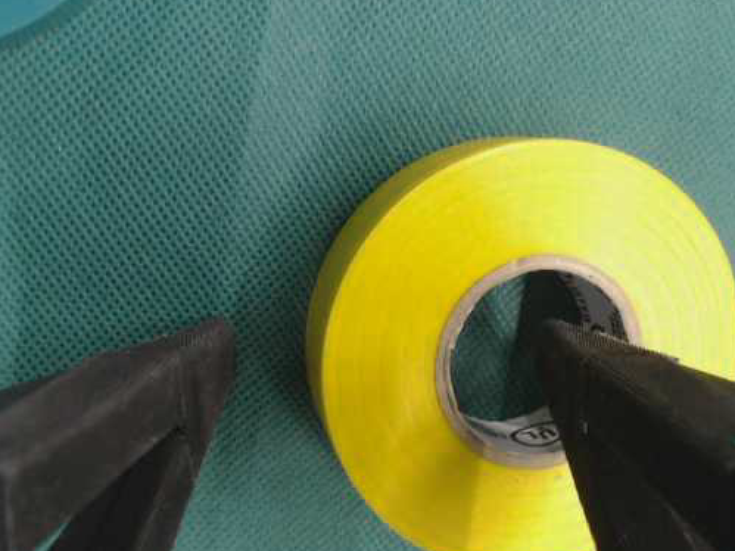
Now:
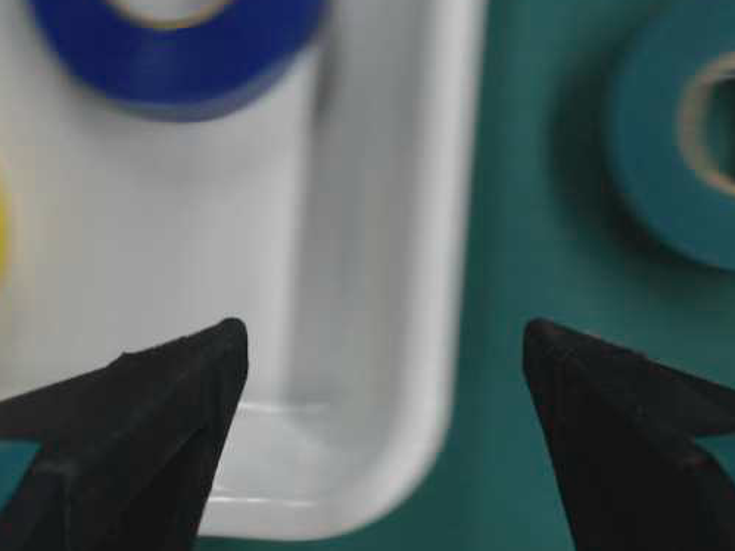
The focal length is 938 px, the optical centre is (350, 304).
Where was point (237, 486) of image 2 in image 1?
out of view
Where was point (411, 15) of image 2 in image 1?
out of view
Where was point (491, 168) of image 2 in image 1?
out of view
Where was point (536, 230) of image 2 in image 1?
out of view
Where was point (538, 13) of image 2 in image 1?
out of view
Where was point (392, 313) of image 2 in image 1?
out of view
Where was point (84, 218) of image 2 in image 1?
out of view
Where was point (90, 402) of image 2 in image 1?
on the gripper
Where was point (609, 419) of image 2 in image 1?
on the gripper
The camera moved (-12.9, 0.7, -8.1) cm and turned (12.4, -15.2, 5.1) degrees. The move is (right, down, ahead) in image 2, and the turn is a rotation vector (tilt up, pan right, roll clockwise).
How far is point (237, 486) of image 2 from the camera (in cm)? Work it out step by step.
Same point in image 1: out of view, so can't triangulate
Depth ≈ 21.3 cm
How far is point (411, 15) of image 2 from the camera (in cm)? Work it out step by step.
Same point in image 1: out of view, so can't triangulate
Depth ≈ 22.2 cm
